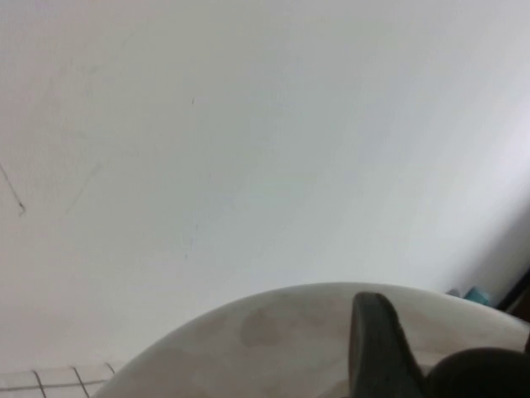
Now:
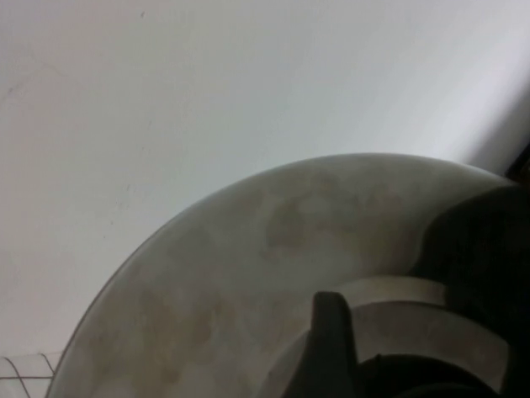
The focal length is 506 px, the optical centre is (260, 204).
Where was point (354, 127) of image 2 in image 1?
[410, 147]
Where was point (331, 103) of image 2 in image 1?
[381, 131]
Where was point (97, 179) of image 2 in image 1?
[165, 223]
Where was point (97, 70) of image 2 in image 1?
[155, 142]
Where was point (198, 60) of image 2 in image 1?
[241, 119]
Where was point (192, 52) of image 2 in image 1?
[235, 114]
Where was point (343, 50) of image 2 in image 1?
[386, 84]
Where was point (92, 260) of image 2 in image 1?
[169, 286]
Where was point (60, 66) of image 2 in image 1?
[125, 145]
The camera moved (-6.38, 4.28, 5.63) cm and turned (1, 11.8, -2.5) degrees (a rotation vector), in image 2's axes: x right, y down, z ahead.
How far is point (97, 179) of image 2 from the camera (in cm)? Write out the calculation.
Match in image 1: (165, 223)
Lens distortion: small
With the camera's turn undone = (165, 223) rotated by (-1, -11.8, 2.5) degrees = (50, 227)
Disparity in y = 227 − 179 = 48 px
Pixels from centre = 227 − 204 = 23 px
Depth = (focal length × move down − pixels from centre × move ahead) ÷ disparity = (506 × 4.28 − 23 × 5.63) ÷ 48 = (2165.68 − 129.49) ÷ 48 = 2036.19 ÷ 48 = 42.4 cm
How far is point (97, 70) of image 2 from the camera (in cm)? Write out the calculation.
Match in image 1: (155, 142)
Lens distortion: small
With the camera's turn undone = (155, 142) rotated by (-1, -11.8, 2.5) degrees = (43, 140)
Disparity in y = 140 − 70 = 70 px
Pixels from centre = 140 − 204 = -64 px
Depth = (focal length × move down − pixels from centre × move ahead) ÷ disparity = (506 × 4.28 − (-64) × 5.63) ÷ 70 = (2165.68 − (-360.32)) ÷ 70 = 2526 ÷ 70 = 36.1 cm
